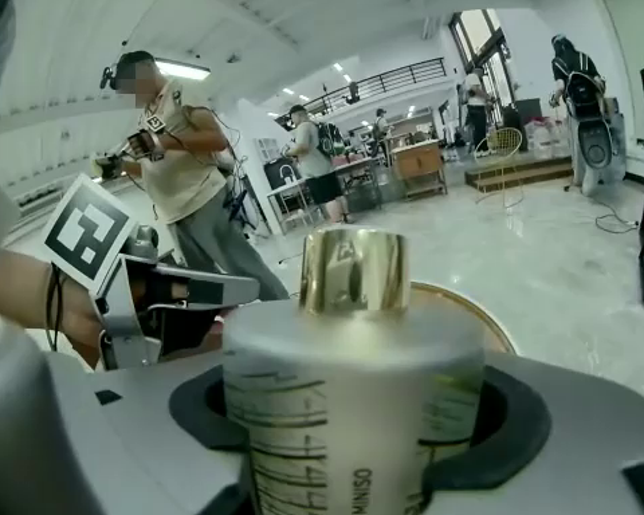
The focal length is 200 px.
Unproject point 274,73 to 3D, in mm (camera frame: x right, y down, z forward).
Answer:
(-910, -2996, 2586)

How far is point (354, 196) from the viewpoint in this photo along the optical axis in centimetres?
311.9

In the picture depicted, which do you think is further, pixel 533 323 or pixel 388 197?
pixel 388 197

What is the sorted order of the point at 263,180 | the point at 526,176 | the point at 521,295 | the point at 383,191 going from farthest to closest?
the point at 263,180 → the point at 383,191 → the point at 526,176 → the point at 521,295

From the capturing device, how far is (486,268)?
0.94 metres

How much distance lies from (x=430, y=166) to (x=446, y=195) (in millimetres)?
445

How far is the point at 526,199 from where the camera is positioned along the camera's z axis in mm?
1338

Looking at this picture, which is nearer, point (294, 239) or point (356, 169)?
point (356, 169)

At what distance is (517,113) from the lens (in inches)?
69.23

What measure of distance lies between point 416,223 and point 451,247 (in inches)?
26.36

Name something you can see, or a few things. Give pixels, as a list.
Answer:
- container (345, 385)

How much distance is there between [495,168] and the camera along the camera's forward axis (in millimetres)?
1892

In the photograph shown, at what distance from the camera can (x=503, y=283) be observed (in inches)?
31.48

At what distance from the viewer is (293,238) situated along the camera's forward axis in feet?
10.51

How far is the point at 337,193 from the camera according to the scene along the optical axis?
234.2cm

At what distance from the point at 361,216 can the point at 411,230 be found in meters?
1.12

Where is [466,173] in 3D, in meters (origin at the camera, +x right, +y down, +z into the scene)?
(2.056, -1.202, 2.301)

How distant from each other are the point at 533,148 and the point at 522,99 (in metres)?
0.83
